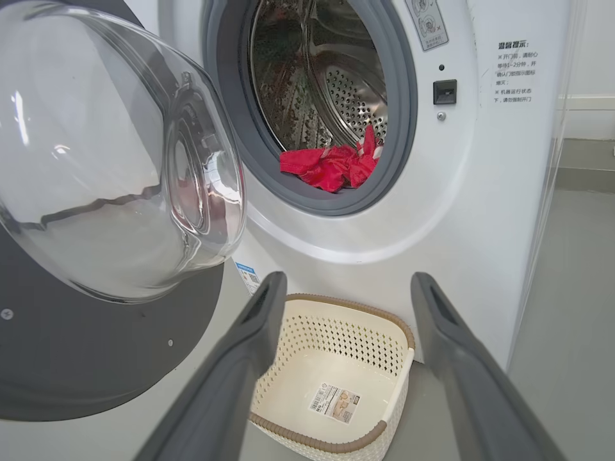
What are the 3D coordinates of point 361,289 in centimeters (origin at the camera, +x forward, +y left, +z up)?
(50.5, -8.9, -9.5)

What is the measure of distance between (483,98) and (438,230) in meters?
0.149

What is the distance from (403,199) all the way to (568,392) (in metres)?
0.401

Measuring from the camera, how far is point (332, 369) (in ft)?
1.900

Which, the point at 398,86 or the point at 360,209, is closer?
the point at 398,86

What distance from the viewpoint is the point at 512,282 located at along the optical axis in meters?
0.327

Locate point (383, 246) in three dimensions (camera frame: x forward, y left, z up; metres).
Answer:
(0.435, -0.108, -0.023)

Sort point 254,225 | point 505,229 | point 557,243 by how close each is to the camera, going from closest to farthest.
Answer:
point 505,229 < point 254,225 < point 557,243

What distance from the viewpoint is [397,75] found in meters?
0.300

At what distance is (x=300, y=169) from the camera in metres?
0.531

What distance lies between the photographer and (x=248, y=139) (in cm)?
52.6

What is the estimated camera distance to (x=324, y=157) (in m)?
0.530

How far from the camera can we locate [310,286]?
1.969ft

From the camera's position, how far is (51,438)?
2.051 ft

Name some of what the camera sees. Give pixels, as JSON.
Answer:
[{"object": "clear glass bowl", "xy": [95, 161]}]

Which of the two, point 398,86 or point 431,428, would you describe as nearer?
point 398,86

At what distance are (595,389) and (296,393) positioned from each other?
1.559ft

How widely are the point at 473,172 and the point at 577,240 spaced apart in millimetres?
613
